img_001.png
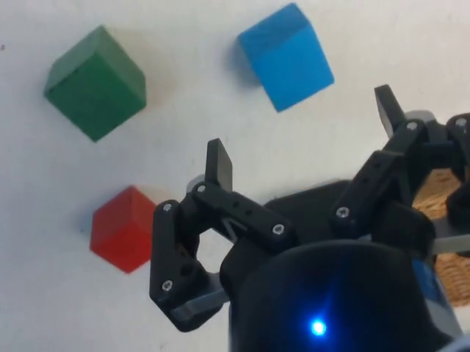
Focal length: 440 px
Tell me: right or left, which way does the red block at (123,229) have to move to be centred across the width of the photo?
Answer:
right
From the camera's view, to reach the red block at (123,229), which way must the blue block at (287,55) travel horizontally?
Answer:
left
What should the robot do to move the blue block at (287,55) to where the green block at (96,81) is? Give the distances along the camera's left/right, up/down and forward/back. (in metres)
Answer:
left: 0.129 m; down: 0.022 m; back: 0.015 m
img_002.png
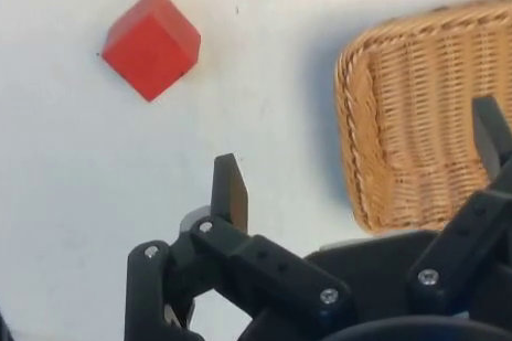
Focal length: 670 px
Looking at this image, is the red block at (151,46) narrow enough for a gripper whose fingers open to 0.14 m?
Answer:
yes
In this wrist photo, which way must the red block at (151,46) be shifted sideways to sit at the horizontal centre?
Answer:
right
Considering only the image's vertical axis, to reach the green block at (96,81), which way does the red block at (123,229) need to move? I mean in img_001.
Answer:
up
